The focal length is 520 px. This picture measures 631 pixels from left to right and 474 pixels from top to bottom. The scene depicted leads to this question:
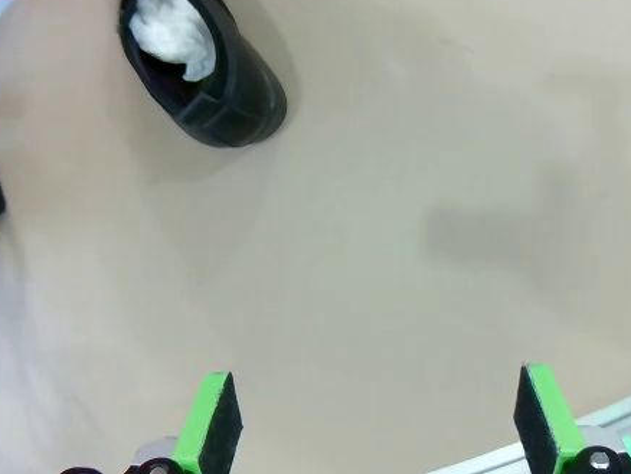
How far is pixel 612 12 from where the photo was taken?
11.92 inches

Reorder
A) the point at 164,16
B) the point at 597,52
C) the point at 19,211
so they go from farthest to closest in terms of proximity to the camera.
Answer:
the point at 19,211 → the point at 164,16 → the point at 597,52

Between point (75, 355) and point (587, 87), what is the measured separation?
1.715ft

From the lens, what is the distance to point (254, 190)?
40.6cm

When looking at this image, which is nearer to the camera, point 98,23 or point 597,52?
point 597,52

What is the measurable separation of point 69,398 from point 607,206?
1.784 feet

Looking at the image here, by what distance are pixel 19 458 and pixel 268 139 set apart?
53.7cm

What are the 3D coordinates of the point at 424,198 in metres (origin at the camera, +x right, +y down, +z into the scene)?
(0.077, -0.028, 0.365)

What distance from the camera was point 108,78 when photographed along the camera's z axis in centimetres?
43.9

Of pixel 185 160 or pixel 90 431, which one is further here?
pixel 90 431

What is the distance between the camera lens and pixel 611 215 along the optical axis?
324 mm

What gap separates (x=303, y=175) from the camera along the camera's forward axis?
392 mm

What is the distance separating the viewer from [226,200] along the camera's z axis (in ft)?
1.362

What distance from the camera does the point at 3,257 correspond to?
0.516m

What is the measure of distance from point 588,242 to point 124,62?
0.409 meters

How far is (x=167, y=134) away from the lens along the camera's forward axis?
425 mm

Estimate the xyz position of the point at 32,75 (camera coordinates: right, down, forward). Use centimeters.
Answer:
(-29.7, -16.4, 47.2)

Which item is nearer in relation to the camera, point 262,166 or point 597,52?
point 597,52

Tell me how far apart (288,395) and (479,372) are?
0.156m

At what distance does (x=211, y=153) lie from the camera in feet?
1.358

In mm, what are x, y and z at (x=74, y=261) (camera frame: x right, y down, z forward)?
(-238, 24, 478)

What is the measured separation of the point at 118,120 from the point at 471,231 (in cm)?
31.5

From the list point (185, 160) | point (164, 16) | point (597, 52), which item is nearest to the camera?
point (597, 52)
